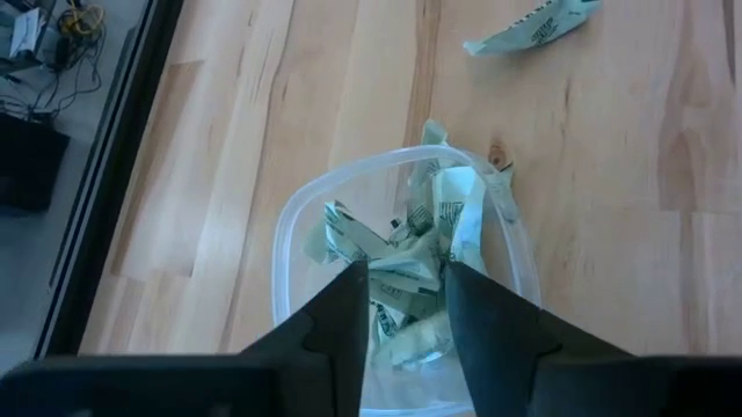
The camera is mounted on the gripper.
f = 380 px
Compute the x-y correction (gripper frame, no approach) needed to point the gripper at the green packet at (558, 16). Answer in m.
0.07 meters right and 0.08 meters up

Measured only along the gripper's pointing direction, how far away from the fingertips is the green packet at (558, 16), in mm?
86 millimeters

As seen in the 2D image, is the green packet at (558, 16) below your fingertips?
no

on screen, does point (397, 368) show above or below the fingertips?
below

